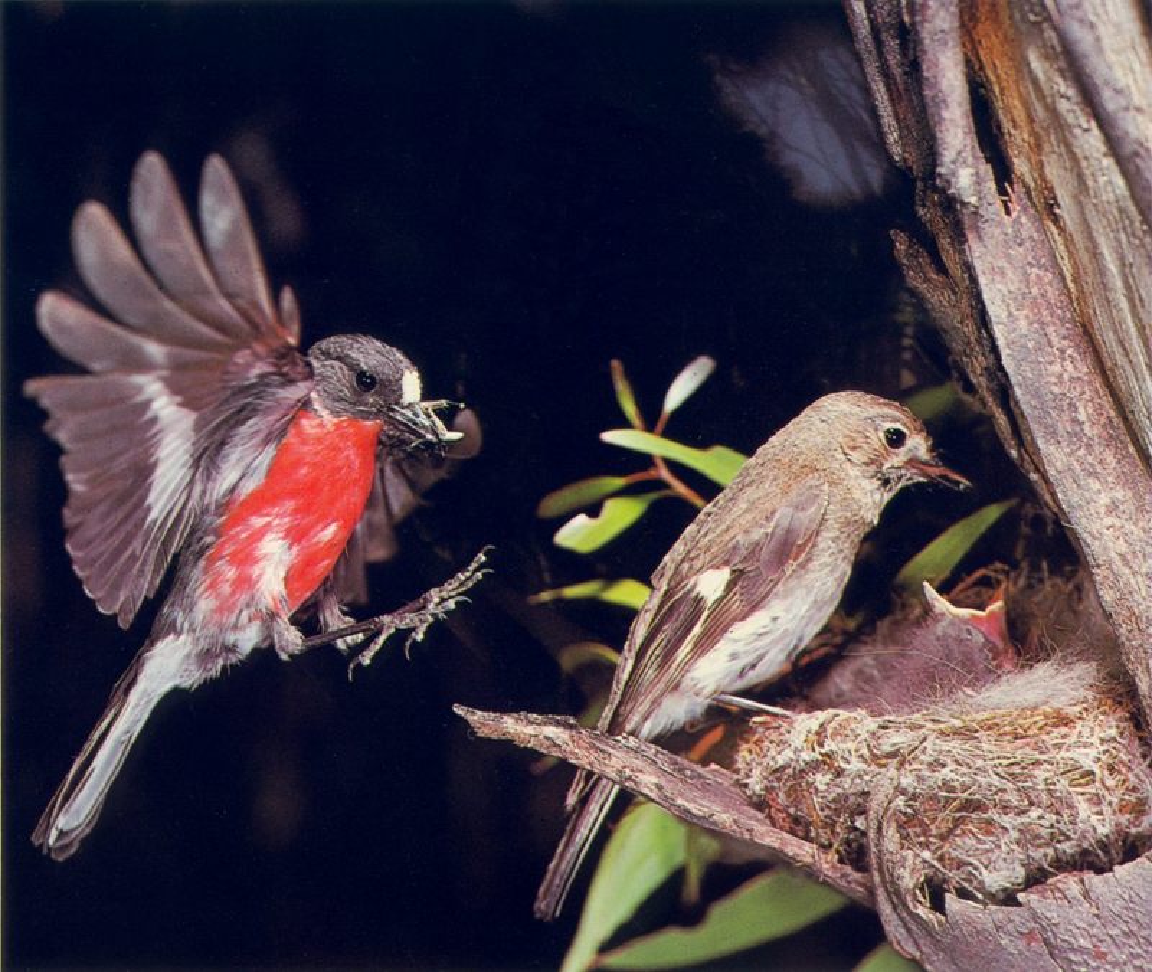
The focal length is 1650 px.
| camera range to the point at 749,46 | 0.326 m |
| lens-to-red-breasted bird in flight distance | 0.318 m |
| distance between the brown bird perched at 752,582 and the red-breasted bird in flight at 216,458 | 0.107 m |
| the brown bird perched camera depth | 0.325 m |
| distance between the point at 749,46 and the point at 239,311 | 0.112 m |
| spatial distance the point at 301,468 to the point at 504,594 | 0.047 m |
| depth to the point at 301,468 | 0.321 m |
| the point at 239,311 range from camera | 0.312 m |
